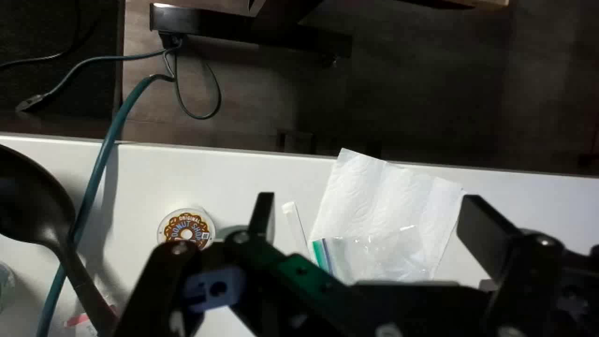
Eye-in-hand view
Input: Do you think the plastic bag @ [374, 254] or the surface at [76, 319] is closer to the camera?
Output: surface at [76, 319]
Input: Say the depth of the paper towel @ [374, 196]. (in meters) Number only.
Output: 0.405
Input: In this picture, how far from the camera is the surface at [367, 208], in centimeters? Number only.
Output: 40.6
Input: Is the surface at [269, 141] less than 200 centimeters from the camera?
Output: yep
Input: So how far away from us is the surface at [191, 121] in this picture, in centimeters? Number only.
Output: 115.8
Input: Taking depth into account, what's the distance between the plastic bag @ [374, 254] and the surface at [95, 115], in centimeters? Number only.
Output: 101.1
